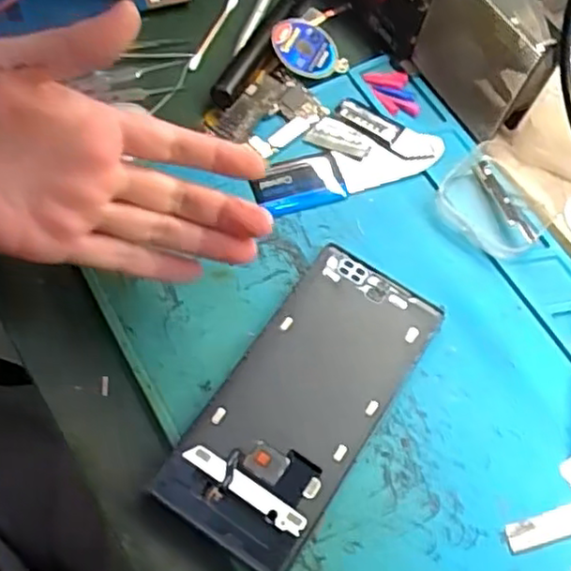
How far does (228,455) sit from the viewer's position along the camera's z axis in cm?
33.6

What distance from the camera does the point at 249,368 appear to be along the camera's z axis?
14.09 inches

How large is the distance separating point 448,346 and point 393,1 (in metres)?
0.222

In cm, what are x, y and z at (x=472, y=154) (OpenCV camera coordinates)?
(11.4, -8.0, 41.9)

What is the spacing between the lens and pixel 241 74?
44.1cm

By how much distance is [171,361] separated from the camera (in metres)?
0.361

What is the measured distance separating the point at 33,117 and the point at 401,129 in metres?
0.229

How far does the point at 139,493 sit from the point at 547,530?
0.653 feet

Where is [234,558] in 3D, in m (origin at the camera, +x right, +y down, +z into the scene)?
(-0.023, 0.125, 0.319)

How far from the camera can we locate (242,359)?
0.362 meters

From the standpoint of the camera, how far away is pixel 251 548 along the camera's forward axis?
320mm

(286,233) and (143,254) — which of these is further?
(286,233)

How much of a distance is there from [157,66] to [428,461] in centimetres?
28.5

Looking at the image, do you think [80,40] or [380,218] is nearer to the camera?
[80,40]

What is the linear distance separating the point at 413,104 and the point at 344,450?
22.9cm

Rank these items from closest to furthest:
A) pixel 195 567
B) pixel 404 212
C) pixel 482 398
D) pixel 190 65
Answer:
1. pixel 195 567
2. pixel 482 398
3. pixel 404 212
4. pixel 190 65

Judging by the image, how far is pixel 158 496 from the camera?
32.6 centimetres

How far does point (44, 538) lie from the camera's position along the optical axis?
0.520 meters

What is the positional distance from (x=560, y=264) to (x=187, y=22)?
0.937 feet

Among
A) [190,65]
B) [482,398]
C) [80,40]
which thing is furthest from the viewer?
[190,65]

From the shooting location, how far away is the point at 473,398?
366 millimetres

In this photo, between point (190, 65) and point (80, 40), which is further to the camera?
point (190, 65)

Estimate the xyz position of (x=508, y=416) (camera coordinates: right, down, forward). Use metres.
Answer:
(0.118, 0.069, 0.363)
